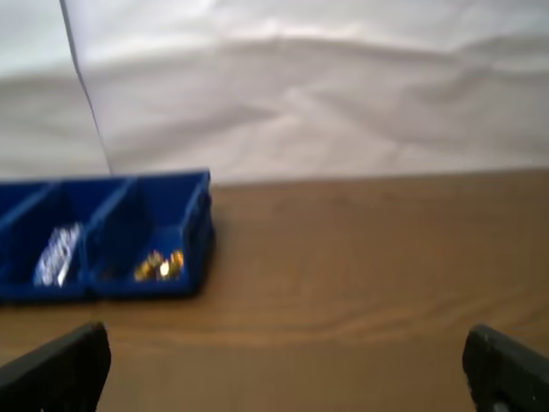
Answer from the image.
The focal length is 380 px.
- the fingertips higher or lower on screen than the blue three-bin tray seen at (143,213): lower
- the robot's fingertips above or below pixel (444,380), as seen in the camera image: above
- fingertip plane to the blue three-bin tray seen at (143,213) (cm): 34.4
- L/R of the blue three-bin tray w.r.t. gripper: left
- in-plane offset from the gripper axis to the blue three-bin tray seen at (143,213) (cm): left 19.4 and down 15.9
